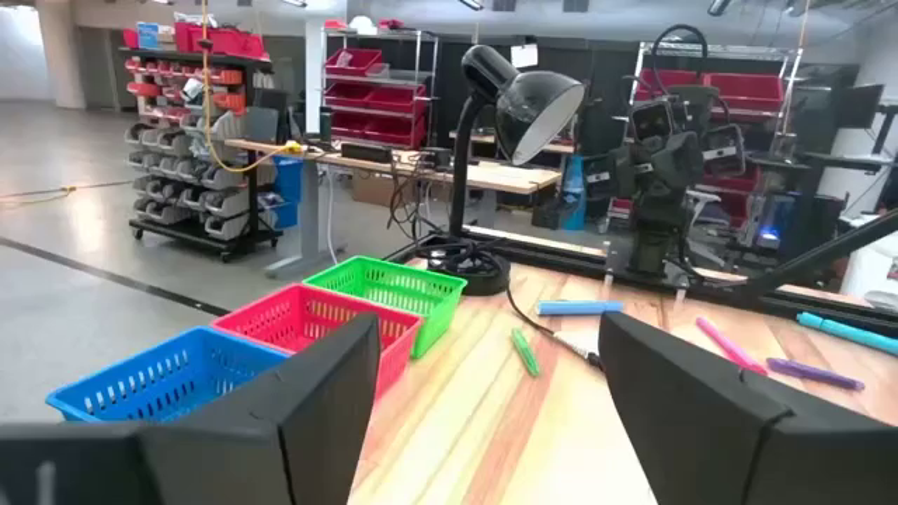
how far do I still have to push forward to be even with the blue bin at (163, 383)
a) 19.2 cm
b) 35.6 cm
a
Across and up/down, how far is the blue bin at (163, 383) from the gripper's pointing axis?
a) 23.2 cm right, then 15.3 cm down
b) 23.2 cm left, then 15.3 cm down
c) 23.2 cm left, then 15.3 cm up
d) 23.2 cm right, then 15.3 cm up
b
